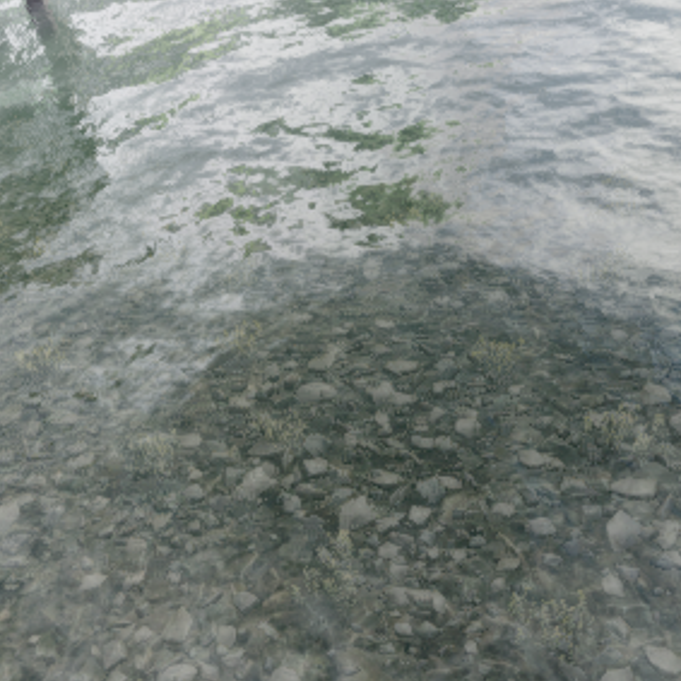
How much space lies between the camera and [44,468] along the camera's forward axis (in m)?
5.63

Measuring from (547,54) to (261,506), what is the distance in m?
8.63

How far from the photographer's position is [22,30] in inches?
746

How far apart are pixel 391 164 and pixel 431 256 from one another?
228 cm

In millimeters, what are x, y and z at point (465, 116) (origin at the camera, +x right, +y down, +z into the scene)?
(1476, -2626, 9981)

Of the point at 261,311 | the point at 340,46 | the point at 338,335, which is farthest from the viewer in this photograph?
the point at 340,46

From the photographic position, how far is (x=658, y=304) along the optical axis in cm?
621

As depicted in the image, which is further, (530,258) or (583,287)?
(530,258)

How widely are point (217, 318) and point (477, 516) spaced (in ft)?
11.0

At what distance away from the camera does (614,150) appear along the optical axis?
8550mm

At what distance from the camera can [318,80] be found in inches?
480

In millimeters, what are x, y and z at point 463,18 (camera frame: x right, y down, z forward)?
(1902, -5035, 13407)

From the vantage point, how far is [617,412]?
5007mm

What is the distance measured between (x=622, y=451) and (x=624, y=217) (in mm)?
3189

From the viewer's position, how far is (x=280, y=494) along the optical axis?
5.02 meters

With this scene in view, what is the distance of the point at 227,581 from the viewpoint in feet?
14.8

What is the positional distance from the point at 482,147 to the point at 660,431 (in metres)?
4.95

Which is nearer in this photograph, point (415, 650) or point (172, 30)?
point (415, 650)

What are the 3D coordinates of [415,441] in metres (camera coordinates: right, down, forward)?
(0.50, 0.73, 5.34)

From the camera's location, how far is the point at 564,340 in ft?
19.9

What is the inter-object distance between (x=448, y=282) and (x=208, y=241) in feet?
9.25

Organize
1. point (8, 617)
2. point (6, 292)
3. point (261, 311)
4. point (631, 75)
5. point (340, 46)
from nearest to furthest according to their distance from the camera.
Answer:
1. point (8, 617)
2. point (261, 311)
3. point (6, 292)
4. point (631, 75)
5. point (340, 46)

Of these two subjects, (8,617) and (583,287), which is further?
(583,287)
